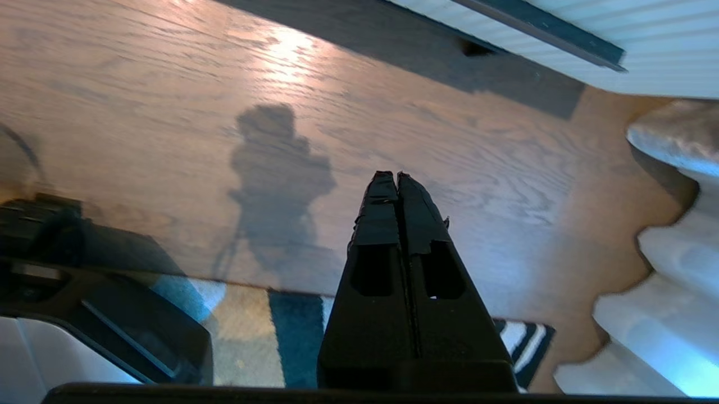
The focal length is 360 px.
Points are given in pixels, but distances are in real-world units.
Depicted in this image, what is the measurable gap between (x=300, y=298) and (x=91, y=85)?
16.45 inches

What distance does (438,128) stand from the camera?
56.3 centimetres

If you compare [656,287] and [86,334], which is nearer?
[86,334]

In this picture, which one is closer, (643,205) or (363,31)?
(363,31)

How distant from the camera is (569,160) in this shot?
24.97 inches

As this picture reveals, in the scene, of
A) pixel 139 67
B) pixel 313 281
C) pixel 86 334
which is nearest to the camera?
pixel 86 334

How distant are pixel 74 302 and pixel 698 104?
89.2cm

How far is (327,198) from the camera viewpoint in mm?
561

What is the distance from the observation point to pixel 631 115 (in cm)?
62.9

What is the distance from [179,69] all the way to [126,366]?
0.349 meters

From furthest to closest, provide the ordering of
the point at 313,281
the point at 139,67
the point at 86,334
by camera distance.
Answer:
the point at 313,281 → the point at 139,67 → the point at 86,334

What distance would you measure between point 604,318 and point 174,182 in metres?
0.826

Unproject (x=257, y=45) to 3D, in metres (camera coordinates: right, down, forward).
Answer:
(-0.136, -0.207, 0.474)

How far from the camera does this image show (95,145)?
47.0 cm

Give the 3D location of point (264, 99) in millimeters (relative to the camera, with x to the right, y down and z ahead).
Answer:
(-133, -143, 496)

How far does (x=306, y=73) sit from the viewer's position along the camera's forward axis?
497 millimetres

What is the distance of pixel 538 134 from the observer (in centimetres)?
60.4

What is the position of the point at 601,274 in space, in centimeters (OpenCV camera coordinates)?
(49.9, 14.8, 74.2)

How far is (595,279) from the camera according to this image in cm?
74.4

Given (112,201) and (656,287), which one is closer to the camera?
(112,201)

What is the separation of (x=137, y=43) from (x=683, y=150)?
77.9cm

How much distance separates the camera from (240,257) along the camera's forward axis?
562 millimetres

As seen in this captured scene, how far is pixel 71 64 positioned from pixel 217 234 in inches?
10.94
